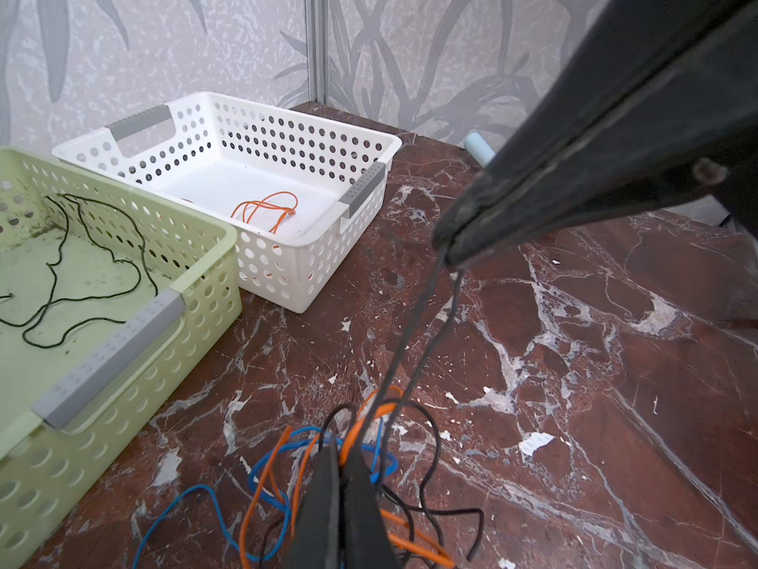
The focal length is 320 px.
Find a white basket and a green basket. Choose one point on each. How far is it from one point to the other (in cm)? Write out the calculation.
White basket: pixel (241, 151), depth: about 46.3 cm
Green basket: pixel (1, 475), depth: about 14.0 cm
Offset in the image plane: about 25.8 cm
Depth offset = 46.3 - 14.0 = 32.3 cm
Distance = sqrt(offset in the image plane^2 + depth offset^2) = sqrt(25.8^2 + 32.3^2) = 41.3 cm
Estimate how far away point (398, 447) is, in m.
0.214
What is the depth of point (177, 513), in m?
0.186
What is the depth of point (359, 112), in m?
0.710
